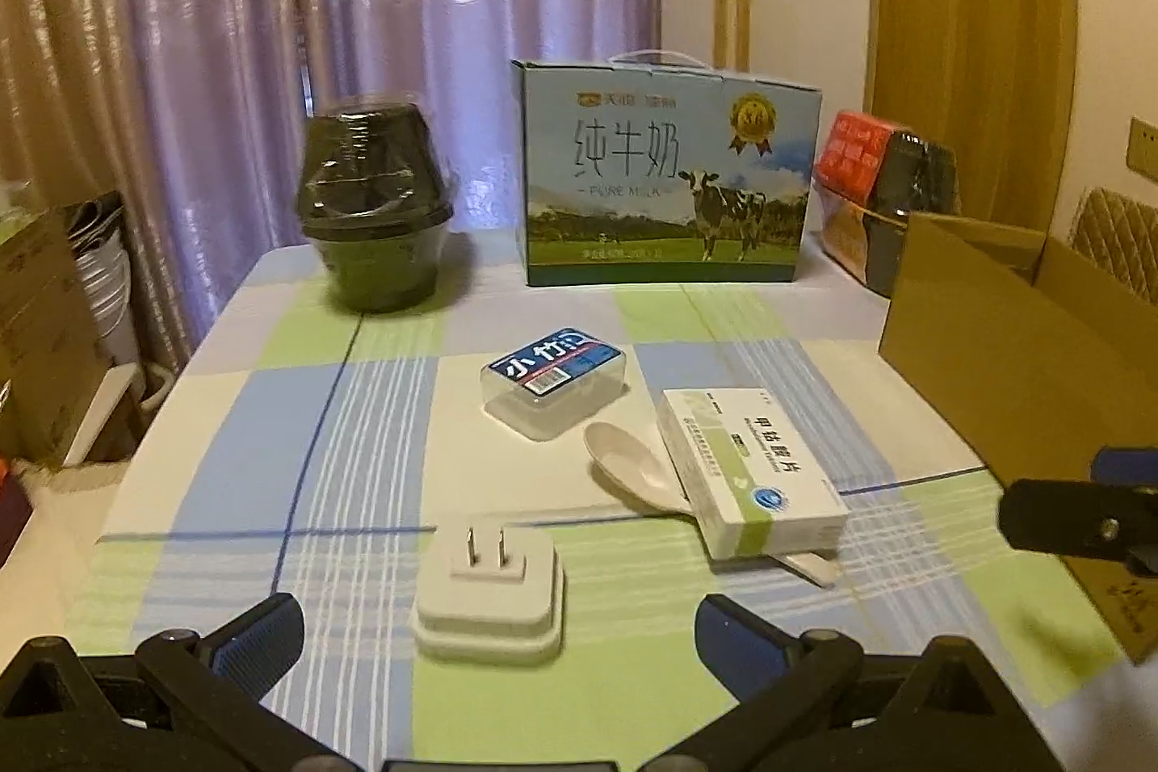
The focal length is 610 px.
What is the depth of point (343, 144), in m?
0.40
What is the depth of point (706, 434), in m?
0.32
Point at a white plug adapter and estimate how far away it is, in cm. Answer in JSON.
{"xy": [490, 598], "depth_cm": 24.3}
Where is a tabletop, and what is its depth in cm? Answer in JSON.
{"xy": [367, 392], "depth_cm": 41.1}
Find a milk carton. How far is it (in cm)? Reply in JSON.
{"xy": [662, 182], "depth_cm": 47.6}
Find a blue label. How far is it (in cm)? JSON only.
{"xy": [557, 384], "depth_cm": 35.7}
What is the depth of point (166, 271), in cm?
133.0
